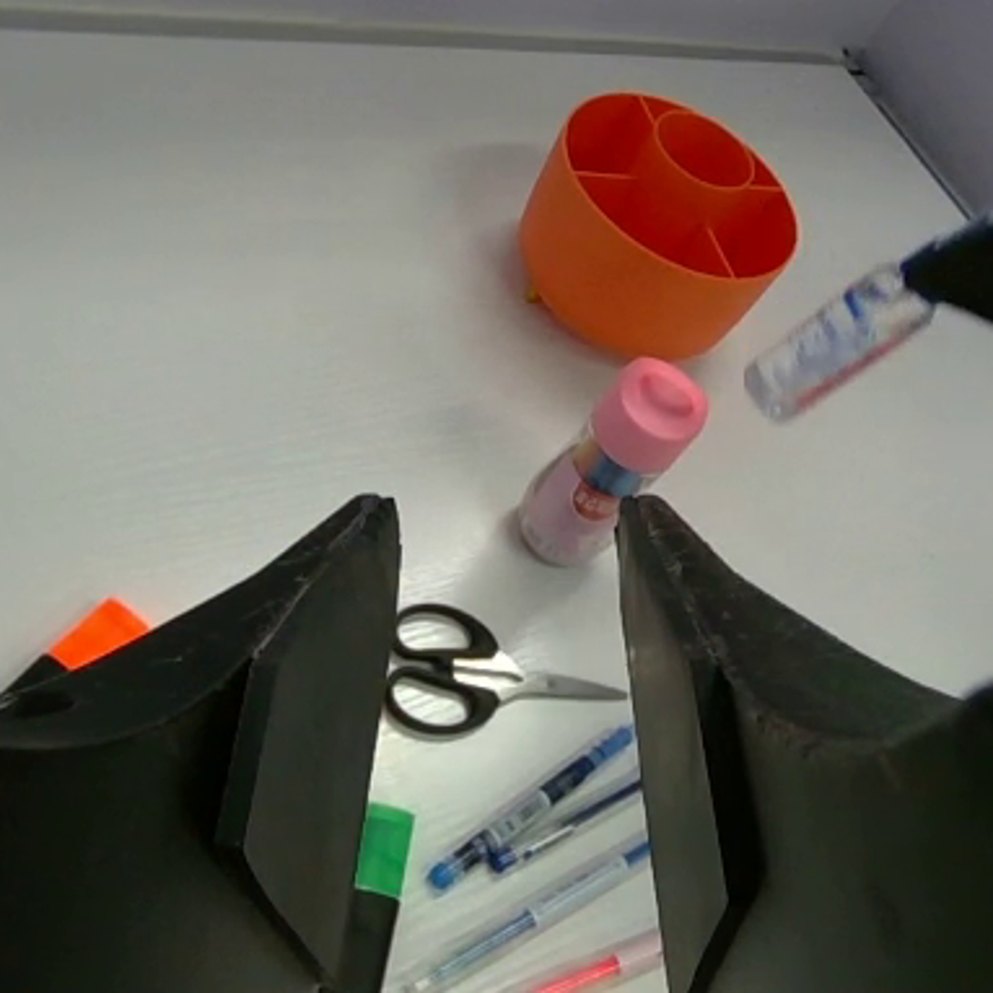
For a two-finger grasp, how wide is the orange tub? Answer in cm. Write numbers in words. fourteen centimetres
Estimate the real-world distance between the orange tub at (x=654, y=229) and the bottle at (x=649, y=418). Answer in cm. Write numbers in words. eighteen centimetres
